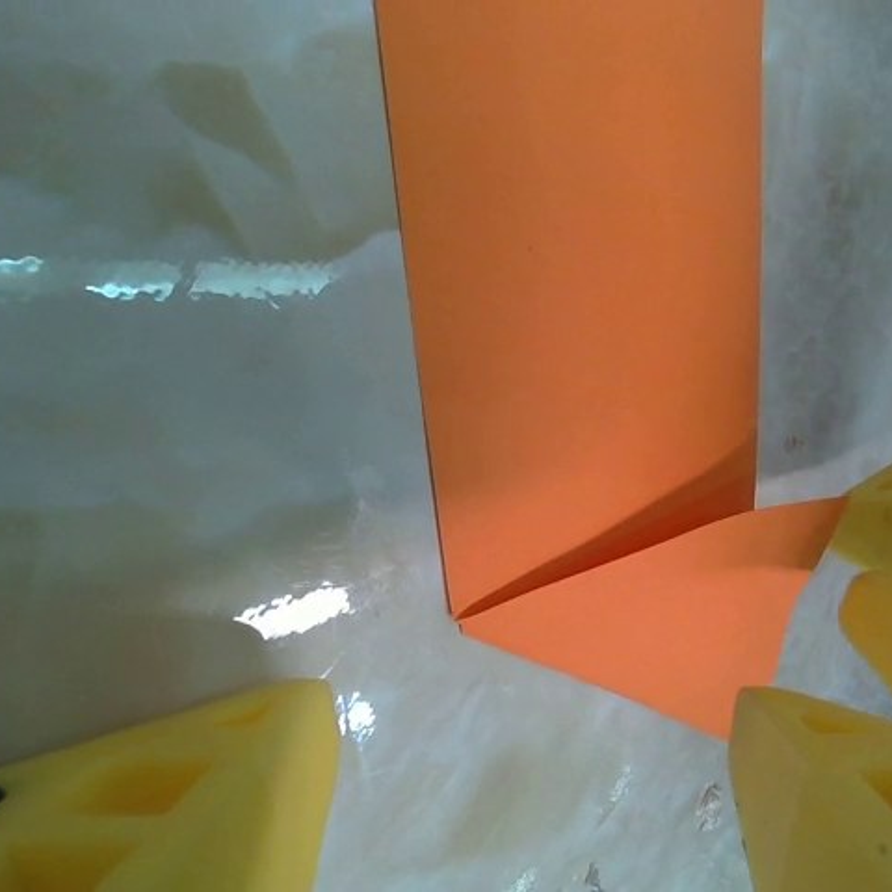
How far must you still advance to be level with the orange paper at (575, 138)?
Roughly 5.5 centimeters.
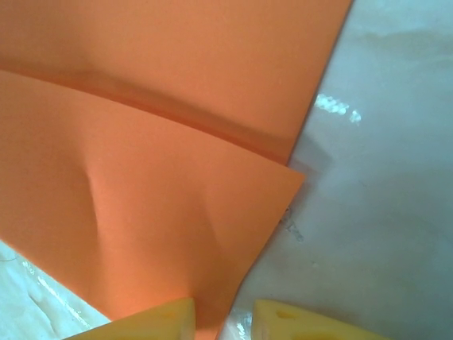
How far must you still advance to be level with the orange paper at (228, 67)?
Roughly 1.5 centimeters.
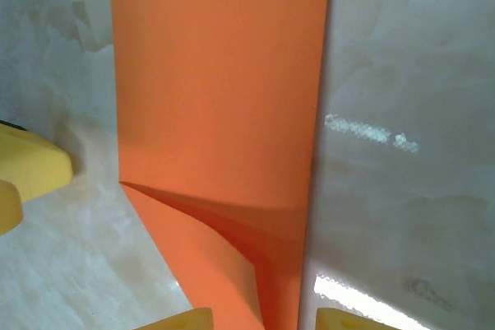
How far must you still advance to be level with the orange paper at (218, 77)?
Roughly 5.5 centimeters.
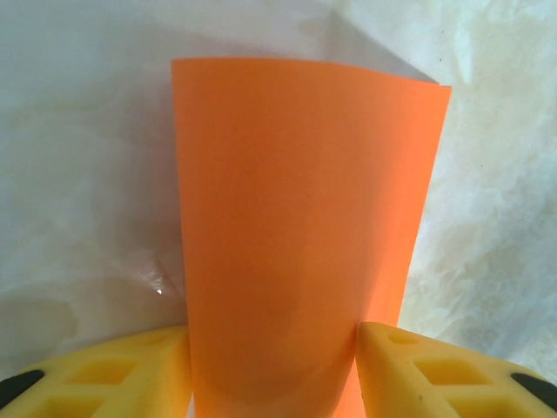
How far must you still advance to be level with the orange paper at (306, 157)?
Roughly 0.6 centimeters.
